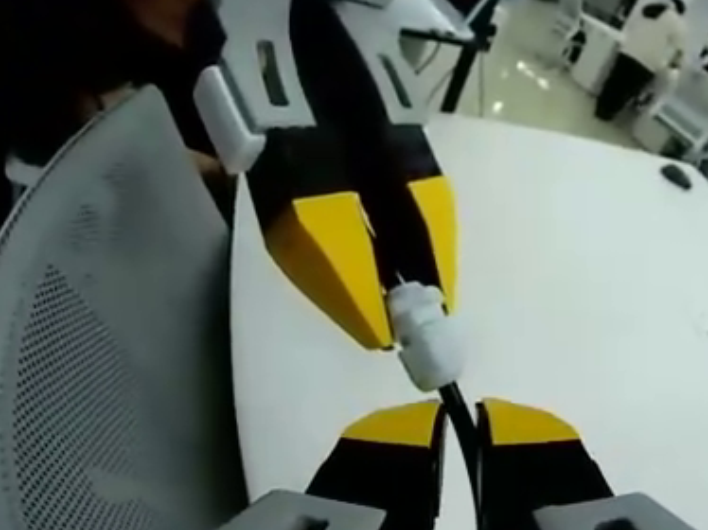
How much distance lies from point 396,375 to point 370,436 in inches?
9.58

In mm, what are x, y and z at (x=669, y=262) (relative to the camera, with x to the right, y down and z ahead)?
(498, 12, 500)

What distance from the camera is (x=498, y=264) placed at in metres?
0.43

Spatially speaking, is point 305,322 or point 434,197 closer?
point 434,197

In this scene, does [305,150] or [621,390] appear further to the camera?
[621,390]

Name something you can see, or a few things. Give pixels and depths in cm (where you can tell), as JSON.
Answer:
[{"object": "thin black cable", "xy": [472, 457]}, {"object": "gland", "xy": [423, 334], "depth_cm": 11.6}]

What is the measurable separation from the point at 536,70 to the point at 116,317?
4374mm

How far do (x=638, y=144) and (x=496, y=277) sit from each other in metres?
3.55

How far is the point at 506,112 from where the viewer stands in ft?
8.63

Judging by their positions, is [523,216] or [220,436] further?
[523,216]

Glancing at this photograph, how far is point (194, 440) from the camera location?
25.5cm

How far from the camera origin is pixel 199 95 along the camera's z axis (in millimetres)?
112

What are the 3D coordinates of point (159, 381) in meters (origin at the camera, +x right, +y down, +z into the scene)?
(-0.137, 0.082, 0.247)

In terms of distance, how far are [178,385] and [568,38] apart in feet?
16.05

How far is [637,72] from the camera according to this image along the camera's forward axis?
252.0 cm

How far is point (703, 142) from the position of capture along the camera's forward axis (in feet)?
6.30

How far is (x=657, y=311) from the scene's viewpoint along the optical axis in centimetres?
42.1

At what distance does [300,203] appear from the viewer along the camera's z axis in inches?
4.29
